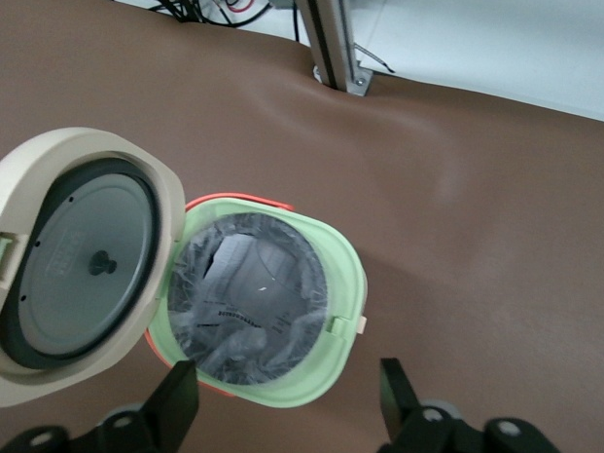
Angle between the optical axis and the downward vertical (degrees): 16 degrees
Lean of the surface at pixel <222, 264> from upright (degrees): 86 degrees
